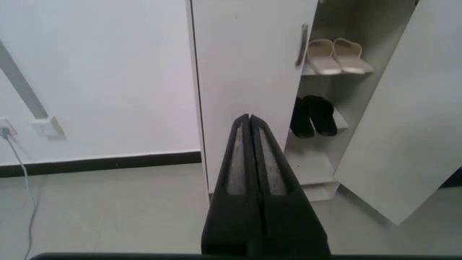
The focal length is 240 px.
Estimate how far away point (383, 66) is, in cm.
55.4
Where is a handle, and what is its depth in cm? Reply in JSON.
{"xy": [305, 24], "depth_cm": 42.8}
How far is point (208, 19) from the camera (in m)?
0.40
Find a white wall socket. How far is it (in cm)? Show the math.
Position in the image: (47, 127)
Endpoints: (35, 130), (59, 124)
Size in pixels = sqrt((59 - 35)**2 + (130 - 124)**2) = 25 px
Real size ~ 7.8 cm
Distance = focal length * real size / size in pixels = 240 * 7.8 / 25 = 74.9 cm
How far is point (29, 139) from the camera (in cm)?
83.6
